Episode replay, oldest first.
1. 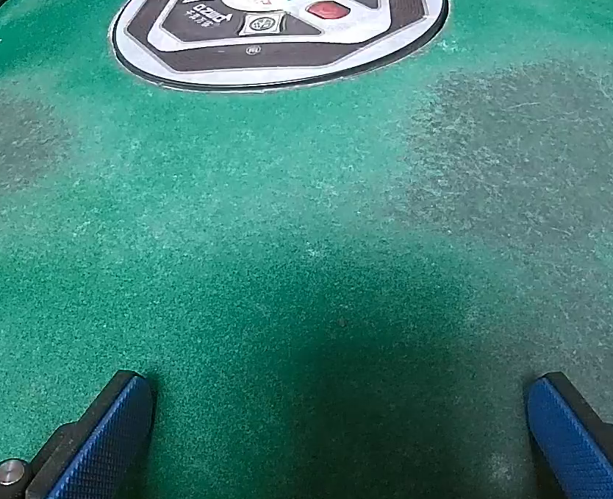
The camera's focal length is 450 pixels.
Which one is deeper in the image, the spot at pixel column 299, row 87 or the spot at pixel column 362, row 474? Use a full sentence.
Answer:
Of the spot at pixel column 362, row 474 and the spot at pixel column 299, row 87, the more distant from the viewpoint is the spot at pixel column 299, row 87.
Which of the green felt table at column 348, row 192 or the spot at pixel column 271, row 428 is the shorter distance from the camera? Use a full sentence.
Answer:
Between the green felt table at column 348, row 192 and the spot at pixel column 271, row 428, the one closer to the camera is the spot at pixel column 271, row 428.
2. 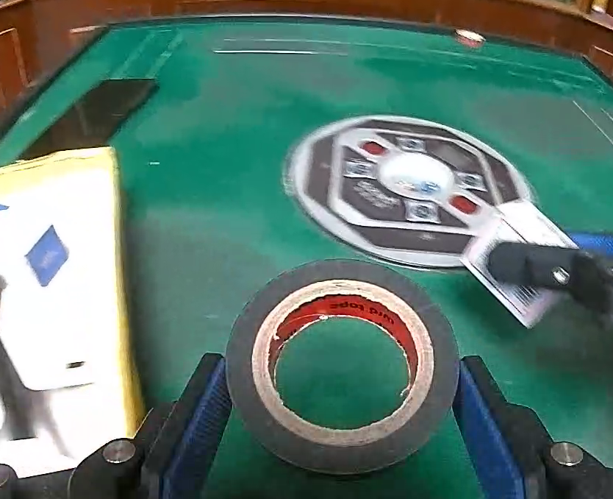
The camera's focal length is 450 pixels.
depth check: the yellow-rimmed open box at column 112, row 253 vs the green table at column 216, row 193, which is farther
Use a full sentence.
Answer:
Out of the yellow-rimmed open box at column 112, row 253 and the green table at column 216, row 193, the one further from the camera is the green table.
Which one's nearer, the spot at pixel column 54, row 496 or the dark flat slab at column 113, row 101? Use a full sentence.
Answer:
Between the spot at pixel column 54, row 496 and the dark flat slab at column 113, row 101, the one more in the foreground is the spot at pixel column 54, row 496.
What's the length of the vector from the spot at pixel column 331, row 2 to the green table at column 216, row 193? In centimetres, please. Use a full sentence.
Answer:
The actual distance between the spot at pixel column 331, row 2 and the green table at column 216, row 193 is close to 107.1 centimetres.
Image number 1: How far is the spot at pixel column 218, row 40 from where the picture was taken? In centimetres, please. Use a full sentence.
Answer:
The spot at pixel column 218, row 40 is at a depth of 20.2 centimetres.
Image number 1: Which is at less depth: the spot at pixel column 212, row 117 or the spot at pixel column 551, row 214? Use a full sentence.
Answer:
Comparing how far the spot at pixel column 212, row 117 and the spot at pixel column 551, row 214 are from the camera, the nearer is the spot at pixel column 551, row 214.
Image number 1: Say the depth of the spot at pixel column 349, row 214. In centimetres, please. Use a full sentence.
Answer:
Measured from the camera, the spot at pixel column 349, row 214 is 14.3 centimetres away.
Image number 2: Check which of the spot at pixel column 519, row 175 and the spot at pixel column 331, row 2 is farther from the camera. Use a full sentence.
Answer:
Between the spot at pixel column 331, row 2 and the spot at pixel column 519, row 175, the one that lies farther from the camera is the spot at pixel column 331, row 2.
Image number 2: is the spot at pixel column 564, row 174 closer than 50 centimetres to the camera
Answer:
Yes.
